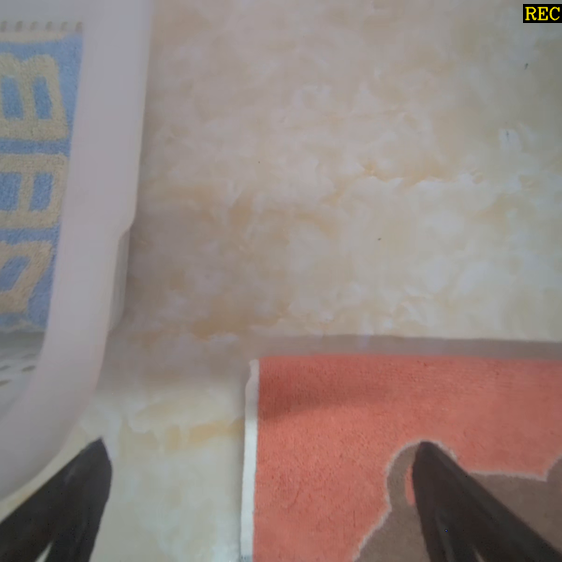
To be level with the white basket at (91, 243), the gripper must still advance 0.008 m.
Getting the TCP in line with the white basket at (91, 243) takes 0.038 m to the left and 0.062 m up.
